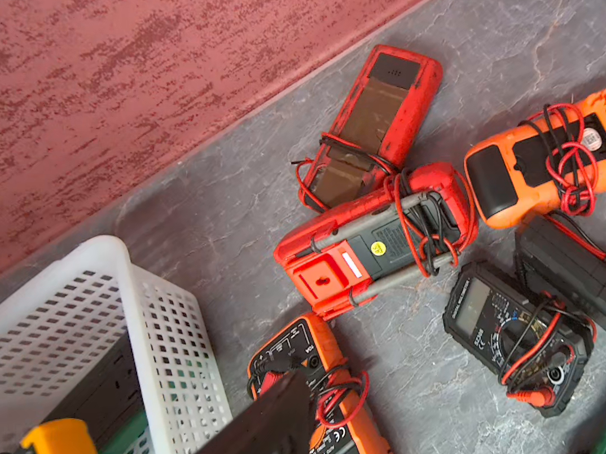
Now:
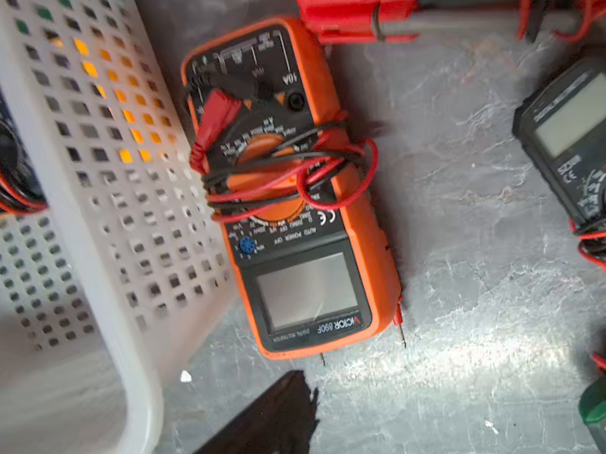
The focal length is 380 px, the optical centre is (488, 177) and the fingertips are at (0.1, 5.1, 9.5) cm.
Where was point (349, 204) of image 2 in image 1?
[353, 418]
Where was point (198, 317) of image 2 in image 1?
out of view
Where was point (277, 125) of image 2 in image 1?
[304, 381]
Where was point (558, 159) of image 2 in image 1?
[473, 336]
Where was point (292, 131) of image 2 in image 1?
[313, 382]
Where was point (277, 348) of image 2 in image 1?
out of view
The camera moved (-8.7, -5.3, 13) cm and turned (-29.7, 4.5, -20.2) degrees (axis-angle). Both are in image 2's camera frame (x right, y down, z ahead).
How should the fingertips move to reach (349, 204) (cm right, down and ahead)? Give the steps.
In image 1: (353, 418)
Lens distortion: small, but non-square pixels can throw off triangulation
Depth ≈ 20.0 cm
Right of the camera = (x − centre x) × depth / focal length = (349 − 488) × 20.0 / 380 = -7.3 cm
Down from the camera = (y − centre y) × depth / focal length = (204 − 177) × 20.0 / 380 = 1.4 cm
Offset = (right, down, depth) − fingertips = (-7.3, 1.4, 20.0) − (0.1, 5.1, 9.5) = (-7.4, -3.7, 10.5) cm
Between the fingers? no
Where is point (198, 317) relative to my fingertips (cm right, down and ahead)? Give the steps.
In image 1: out of view, so can't triangulate
Depth ≈ 20.5 cm
Right of the camera ≈ -15.7 cm
Down from the camera ≈ 7.1 cm
Offset = (right, down, depth) − fingertips = (-15.7, 7.1, 20.5) − (0.1, 5.1, 9.5) = (-15.8, 2.0, 11.0) cm
Between the fingers? no
